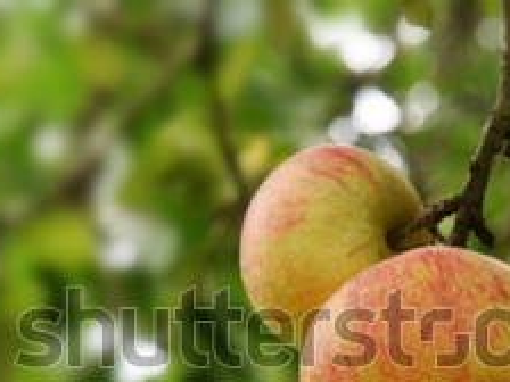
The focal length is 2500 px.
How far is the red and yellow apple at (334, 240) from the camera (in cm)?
66.9
